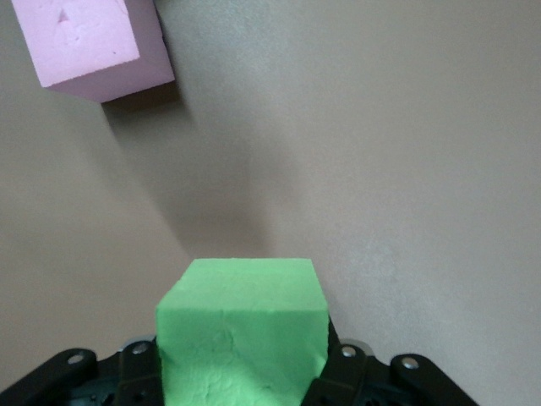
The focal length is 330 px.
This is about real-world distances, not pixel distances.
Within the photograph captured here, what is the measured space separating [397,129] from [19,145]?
284mm

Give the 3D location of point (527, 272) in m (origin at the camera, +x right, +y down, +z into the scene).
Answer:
(0.192, 0.050, 0.244)

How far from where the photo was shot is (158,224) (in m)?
0.252

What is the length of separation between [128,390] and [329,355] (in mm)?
64

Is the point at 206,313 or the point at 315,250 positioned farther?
the point at 315,250

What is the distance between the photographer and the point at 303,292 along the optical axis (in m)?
0.122

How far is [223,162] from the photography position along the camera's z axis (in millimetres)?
243

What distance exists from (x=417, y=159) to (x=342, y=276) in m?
0.102

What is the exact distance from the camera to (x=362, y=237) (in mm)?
246

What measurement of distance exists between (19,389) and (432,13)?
28.6 cm

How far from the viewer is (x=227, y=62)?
0.760 feet

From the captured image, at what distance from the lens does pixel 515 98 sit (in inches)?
8.88

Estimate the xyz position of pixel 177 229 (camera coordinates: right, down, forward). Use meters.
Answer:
(-0.074, 0.018, 0.252)

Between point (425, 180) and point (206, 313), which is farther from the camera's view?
point (425, 180)

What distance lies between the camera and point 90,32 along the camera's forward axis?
178 millimetres

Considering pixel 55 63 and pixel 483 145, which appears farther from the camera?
pixel 483 145

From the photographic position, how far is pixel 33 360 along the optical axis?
0.908 ft
